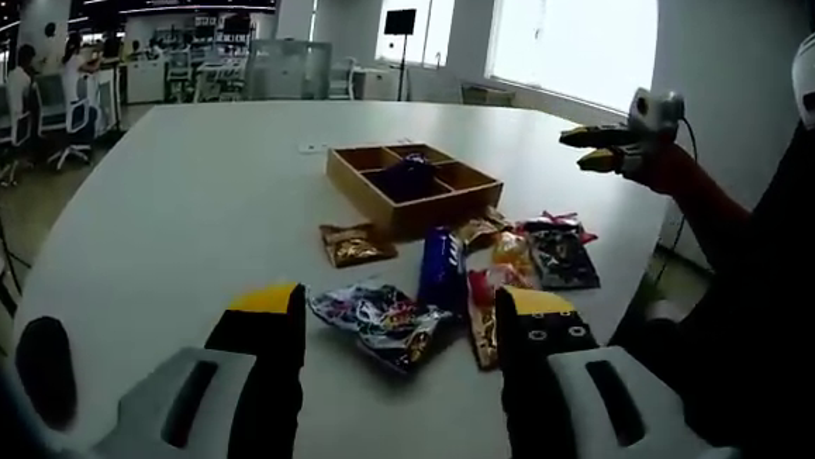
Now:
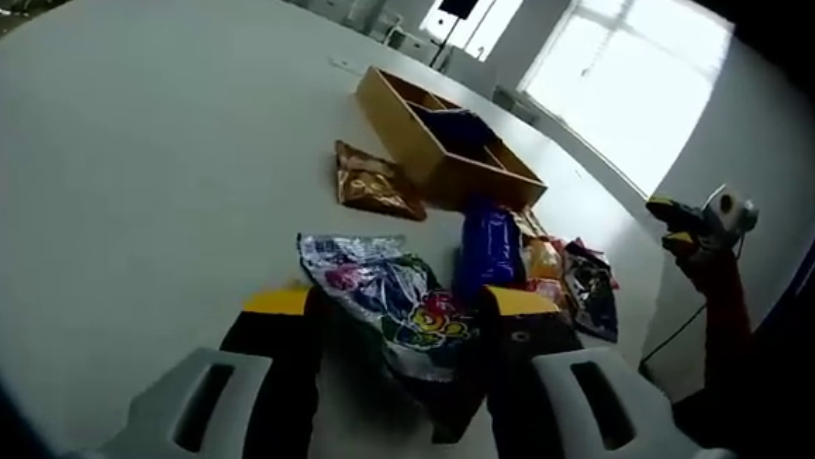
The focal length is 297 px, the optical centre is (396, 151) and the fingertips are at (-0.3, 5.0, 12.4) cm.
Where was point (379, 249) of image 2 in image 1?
[360, 289]
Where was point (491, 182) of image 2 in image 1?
[446, 204]
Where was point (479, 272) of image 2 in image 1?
[429, 280]
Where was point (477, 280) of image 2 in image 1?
[428, 286]
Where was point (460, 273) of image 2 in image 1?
[421, 285]
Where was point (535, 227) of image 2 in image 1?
[497, 221]
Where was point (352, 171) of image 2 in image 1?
[336, 244]
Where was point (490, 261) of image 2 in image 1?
[435, 270]
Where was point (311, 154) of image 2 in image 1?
[301, 240]
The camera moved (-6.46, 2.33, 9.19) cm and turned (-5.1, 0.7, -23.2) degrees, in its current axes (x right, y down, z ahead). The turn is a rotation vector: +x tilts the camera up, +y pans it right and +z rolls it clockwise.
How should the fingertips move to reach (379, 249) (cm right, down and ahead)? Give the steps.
Same point in image 1: (360, 289)
Lens distortion: too large to triangulate
Depth by eye ≈ 13.6 cm
Right of the camera ≈ -0.8 cm
Down from the camera ≈ 4.7 cm
Offset = (right, down, depth) - fingertips = (-0.8, 4.7, 13.6) - (-0.3, 5.0, 12.4) = (-0.5, -0.3, 1.2) cm
Between the fingers? maybe
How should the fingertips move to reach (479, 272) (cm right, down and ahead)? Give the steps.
Same point in image 1: (429, 280)
Lens distortion: too large to triangulate
Depth by eye ≈ 15.0 cm
Right of the camera ≈ 4.6 cm
Down from the camera ≈ 6.7 cm
Offset = (right, down, depth) - fingertips = (4.6, 6.7, 15.0) - (-0.3, 5.0, 12.4) = (4.9, 1.7, 2.6) cm
Between the fingers? no
